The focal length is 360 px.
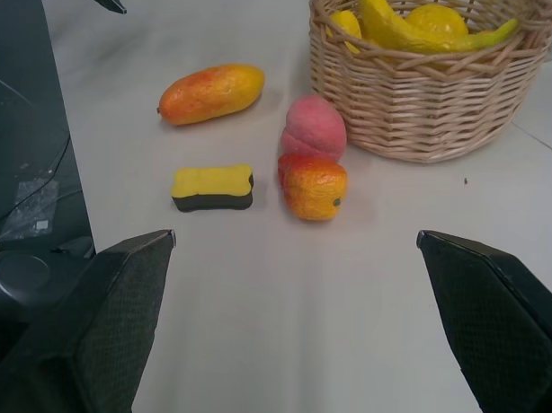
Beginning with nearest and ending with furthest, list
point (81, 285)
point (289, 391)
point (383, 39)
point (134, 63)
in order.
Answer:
point (81, 285) → point (289, 391) → point (383, 39) → point (134, 63)

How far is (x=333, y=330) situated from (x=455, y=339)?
17.2cm

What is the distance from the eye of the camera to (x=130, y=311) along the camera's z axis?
7.1cm

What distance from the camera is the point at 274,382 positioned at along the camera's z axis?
0.23 m

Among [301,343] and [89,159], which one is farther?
[89,159]

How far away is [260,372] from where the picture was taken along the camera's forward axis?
0.23m

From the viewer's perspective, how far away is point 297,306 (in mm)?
259

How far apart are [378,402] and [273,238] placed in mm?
138

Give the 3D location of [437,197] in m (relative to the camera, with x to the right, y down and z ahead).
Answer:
(0.134, -0.007, 0.295)

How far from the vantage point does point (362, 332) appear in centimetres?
24.2

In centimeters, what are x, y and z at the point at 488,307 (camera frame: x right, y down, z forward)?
(4.2, 2.0, 7.0)

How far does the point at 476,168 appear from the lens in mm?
310

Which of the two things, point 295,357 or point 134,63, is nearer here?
point 295,357

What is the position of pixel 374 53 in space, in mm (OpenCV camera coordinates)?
(72, -112, 260)

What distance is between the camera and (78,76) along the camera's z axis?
0.47m

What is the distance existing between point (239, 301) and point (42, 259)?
0.958 feet

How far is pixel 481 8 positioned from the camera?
365 millimetres

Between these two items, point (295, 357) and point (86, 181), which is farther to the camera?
point (86, 181)

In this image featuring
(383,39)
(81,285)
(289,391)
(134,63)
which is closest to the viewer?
(81,285)

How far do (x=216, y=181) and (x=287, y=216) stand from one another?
67 mm

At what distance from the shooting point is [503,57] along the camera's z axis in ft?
0.81

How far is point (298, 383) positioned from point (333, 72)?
0.24m

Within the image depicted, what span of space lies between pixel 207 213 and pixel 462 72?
227 millimetres
